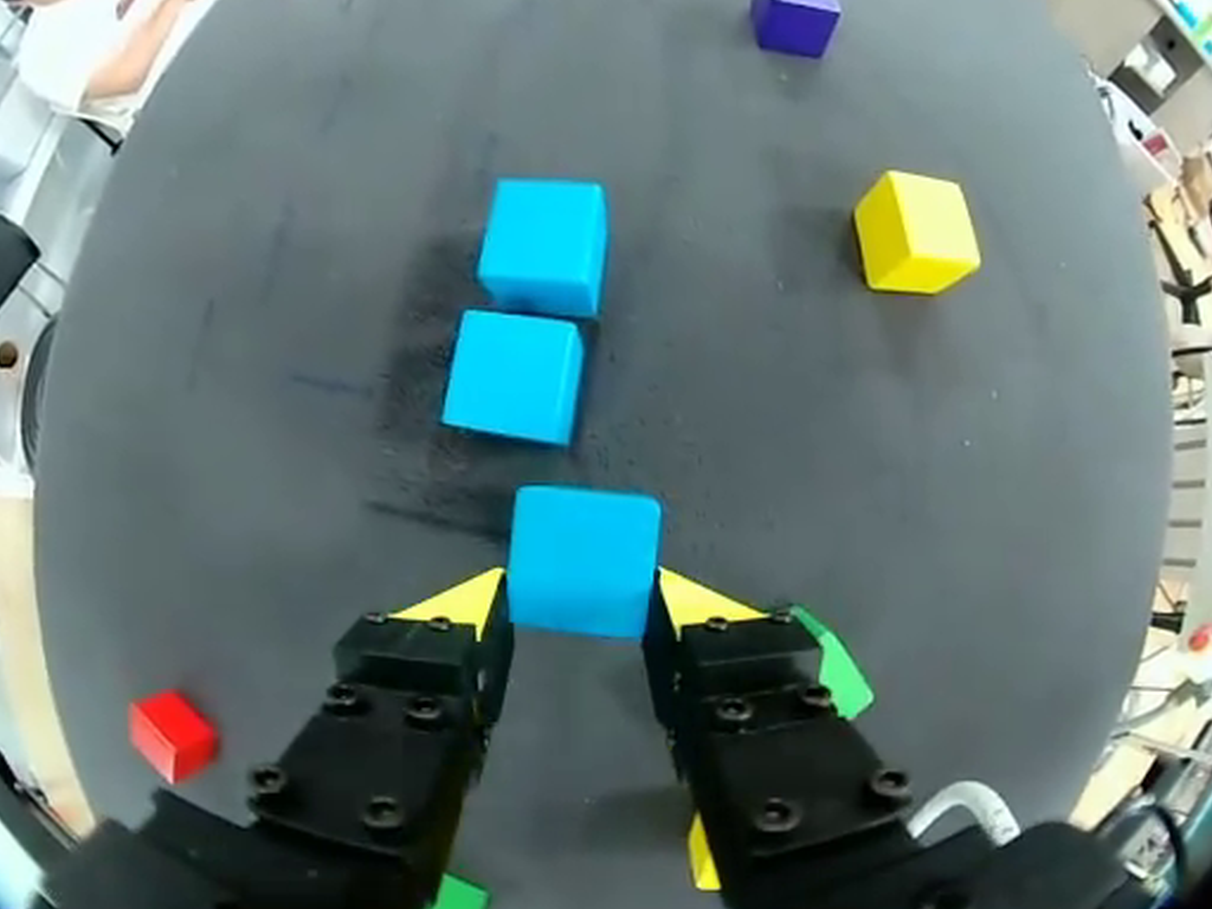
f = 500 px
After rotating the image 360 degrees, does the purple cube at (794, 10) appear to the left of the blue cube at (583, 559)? no
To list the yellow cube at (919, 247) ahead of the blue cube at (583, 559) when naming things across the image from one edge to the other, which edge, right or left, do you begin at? right
